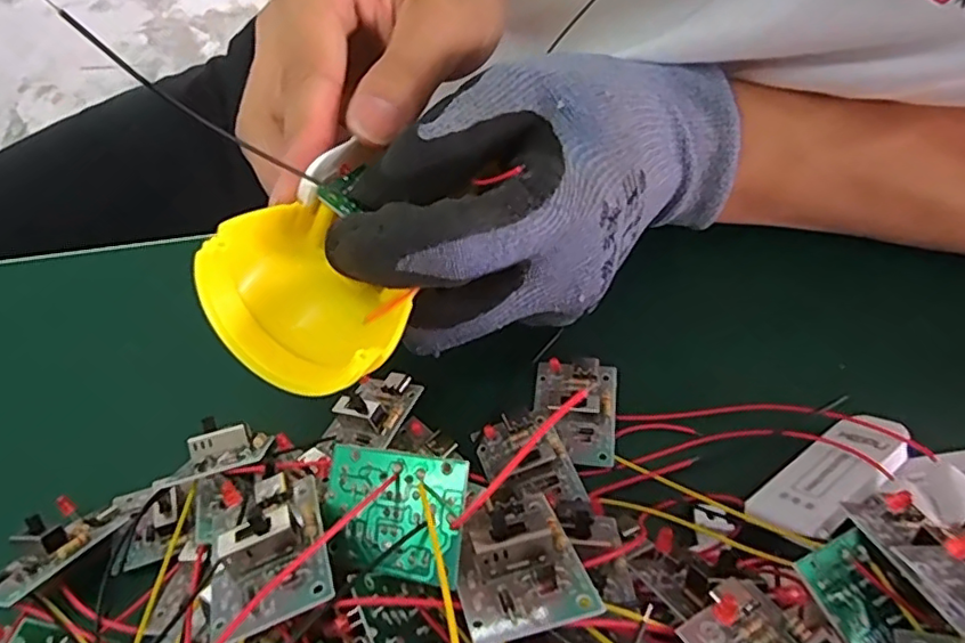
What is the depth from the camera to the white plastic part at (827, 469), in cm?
18.9
